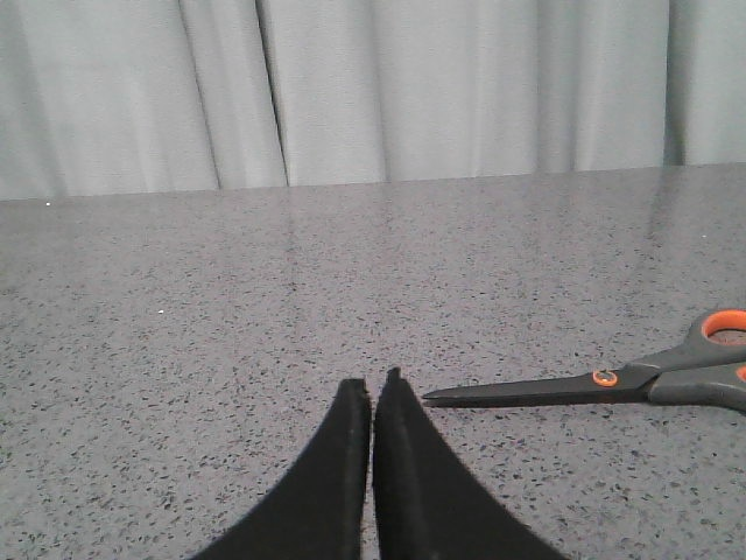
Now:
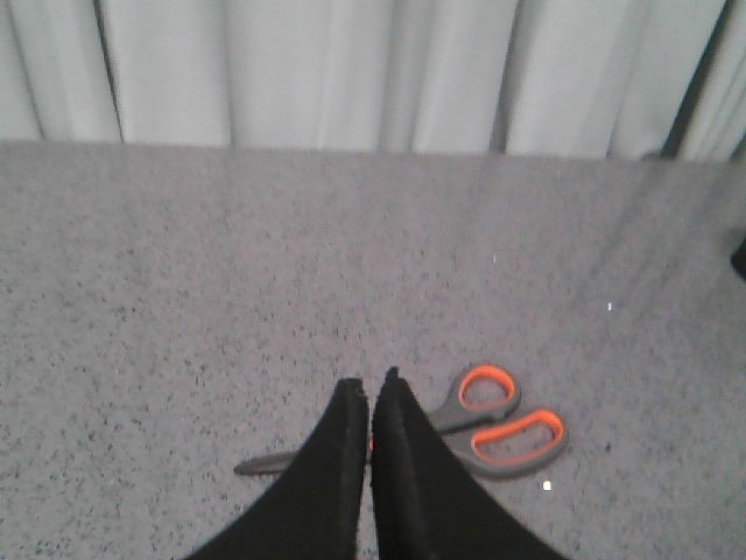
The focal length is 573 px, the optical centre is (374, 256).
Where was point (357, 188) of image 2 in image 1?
[521, 198]
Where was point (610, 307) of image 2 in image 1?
out of view
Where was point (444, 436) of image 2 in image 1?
[695, 374]
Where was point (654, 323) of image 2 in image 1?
out of view
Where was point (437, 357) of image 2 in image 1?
[659, 313]
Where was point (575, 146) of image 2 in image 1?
out of view
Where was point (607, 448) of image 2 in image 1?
out of view
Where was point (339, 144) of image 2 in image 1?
[496, 169]
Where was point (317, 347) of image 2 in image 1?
[504, 308]
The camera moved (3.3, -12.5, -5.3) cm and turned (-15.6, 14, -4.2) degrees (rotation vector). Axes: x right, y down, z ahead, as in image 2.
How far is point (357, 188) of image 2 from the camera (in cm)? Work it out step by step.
Match in image 1: (521, 198)
Lens distortion: small
With the camera's turn undone = (521, 198) rotated by (15.6, -14, 4.2) degrees = (392, 42)
Disparity in y = 42 - 188 = -146 px
Pixels from centre = 42 - 256 = -214 px
Depth = (focal length * move down - pixels from centre * move ahead) / disparity = (573 * (-12.5) - (-214) * (-5.3)) / (-146) = (-7162.5 - 1134.2) / (-146) = -8296.7 / (-146) = 56.8 cm
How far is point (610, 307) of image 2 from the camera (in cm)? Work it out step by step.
Match in image 1: out of view, so can't triangulate
Estimated depth: about 47.8 cm
